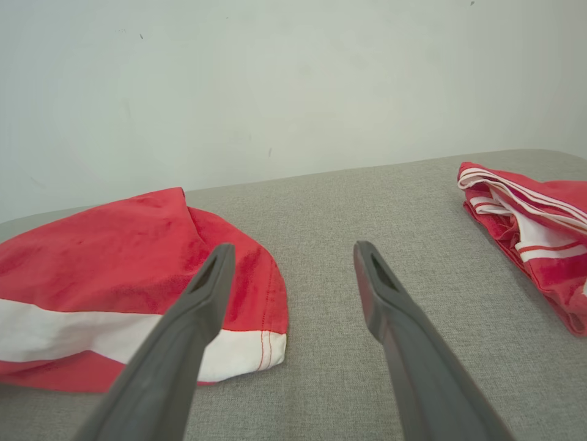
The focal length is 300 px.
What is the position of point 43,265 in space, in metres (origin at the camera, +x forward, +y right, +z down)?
(0.220, -0.183, 0.033)

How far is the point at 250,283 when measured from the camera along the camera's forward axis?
0.224 m

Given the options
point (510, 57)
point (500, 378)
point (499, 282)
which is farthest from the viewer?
point (510, 57)

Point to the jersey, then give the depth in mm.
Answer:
[573, 233], 198 mm

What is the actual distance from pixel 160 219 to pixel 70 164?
61.7cm

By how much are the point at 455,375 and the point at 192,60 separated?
0.647 meters

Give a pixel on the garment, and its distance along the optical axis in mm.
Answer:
(97,288), 209 mm

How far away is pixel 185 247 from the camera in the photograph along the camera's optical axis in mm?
226

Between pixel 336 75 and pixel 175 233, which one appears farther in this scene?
pixel 336 75

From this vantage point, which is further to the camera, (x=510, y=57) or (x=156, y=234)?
(x=510, y=57)

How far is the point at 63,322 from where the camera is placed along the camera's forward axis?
0.644 ft

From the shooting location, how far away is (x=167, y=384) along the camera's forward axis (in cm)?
6.0

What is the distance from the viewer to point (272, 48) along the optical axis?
55.3 cm

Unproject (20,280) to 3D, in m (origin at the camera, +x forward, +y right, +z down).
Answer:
(0.214, -0.196, 0.043)

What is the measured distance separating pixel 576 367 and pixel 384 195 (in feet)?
0.769

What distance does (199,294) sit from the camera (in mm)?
85

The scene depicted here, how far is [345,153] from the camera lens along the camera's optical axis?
623 mm

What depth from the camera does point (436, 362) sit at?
6.2 centimetres

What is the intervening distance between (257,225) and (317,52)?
1.240ft
